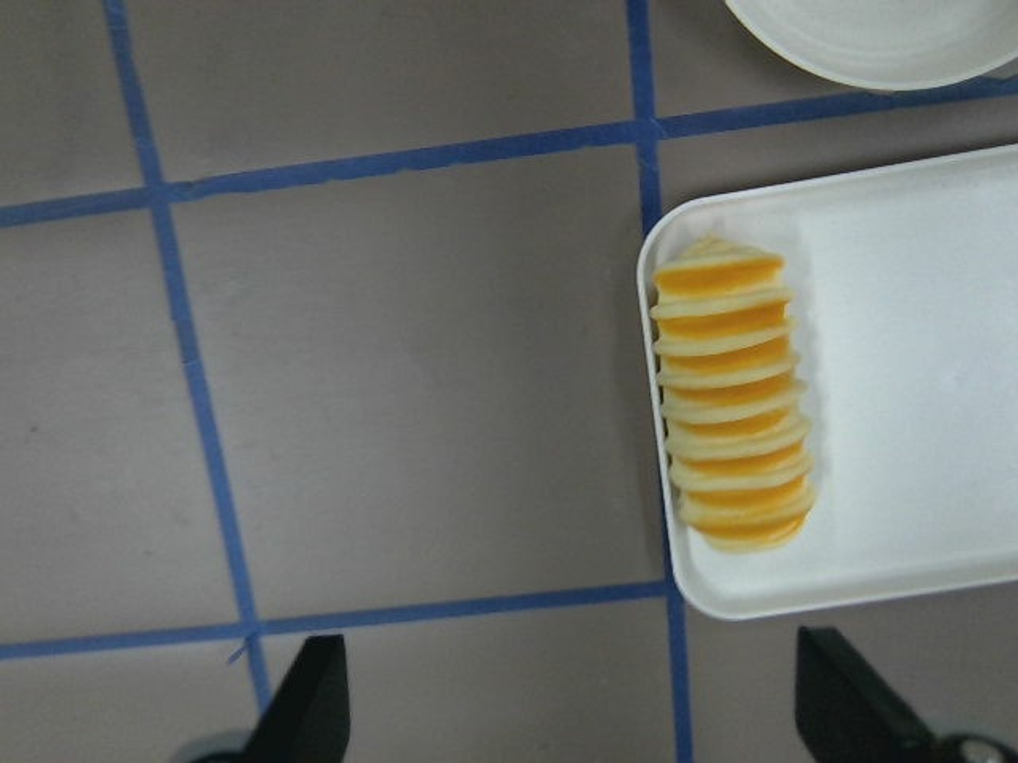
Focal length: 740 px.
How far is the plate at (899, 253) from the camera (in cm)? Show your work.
True size ~ 22.5 cm
Edge pixels: (821, 178), (876, 599)
Size in pixels = sqrt((876 - 821)**2 + (599 - 178)**2) = 425 px
Distance from the camera = focal length * true size / size in pixels = 740 * 22.5 / 425 = 39.2 cm
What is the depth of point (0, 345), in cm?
38.1
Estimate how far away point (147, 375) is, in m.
0.38
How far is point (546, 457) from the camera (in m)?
0.39
